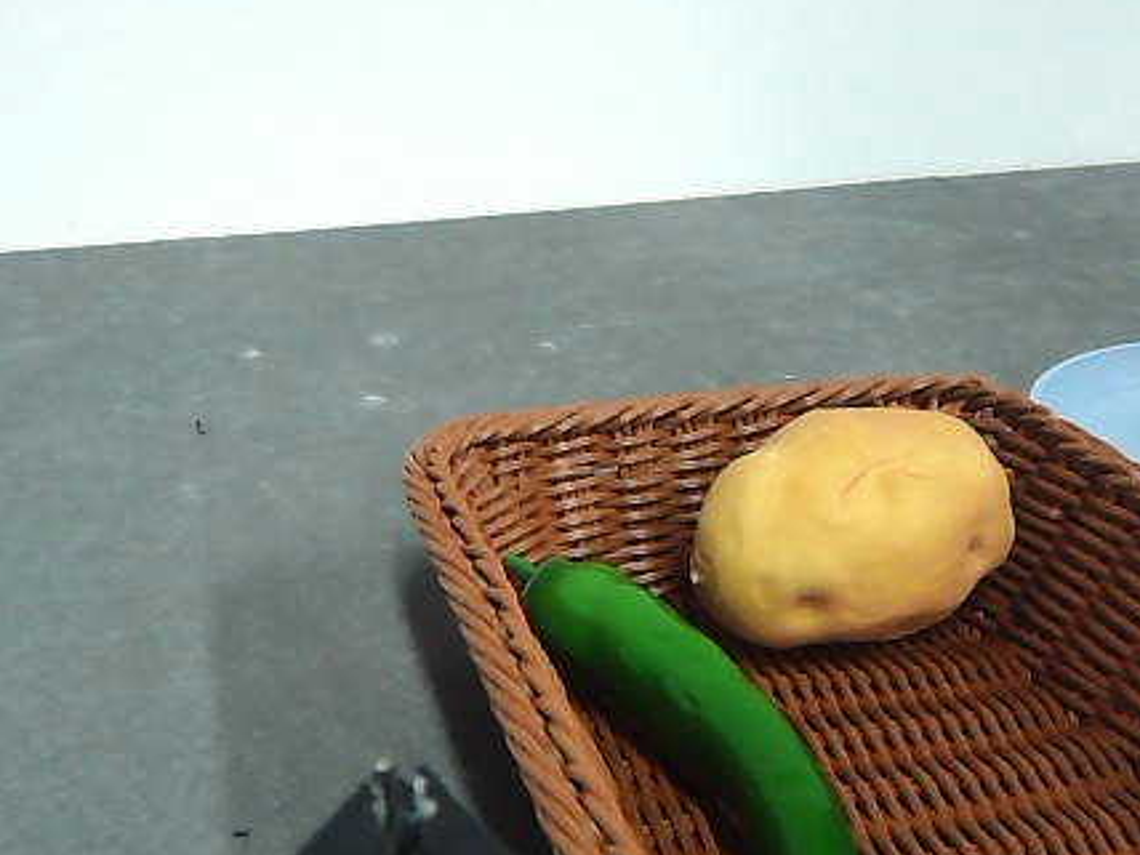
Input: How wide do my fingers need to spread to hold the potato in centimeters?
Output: 8.3 centimetres
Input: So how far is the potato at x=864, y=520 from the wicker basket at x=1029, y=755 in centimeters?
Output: 7.1 centimetres
